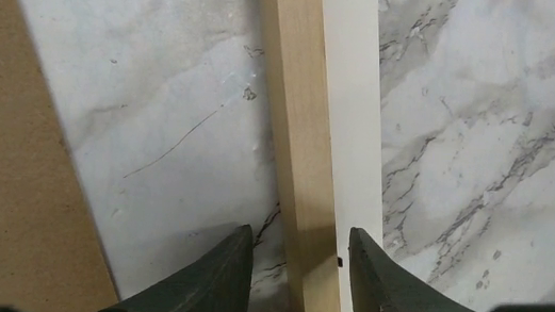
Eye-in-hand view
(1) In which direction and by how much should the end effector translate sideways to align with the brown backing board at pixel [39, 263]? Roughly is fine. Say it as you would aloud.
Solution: Eight centimetres to the left
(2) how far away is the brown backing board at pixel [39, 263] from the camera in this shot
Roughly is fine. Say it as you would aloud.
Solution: Twelve centimetres
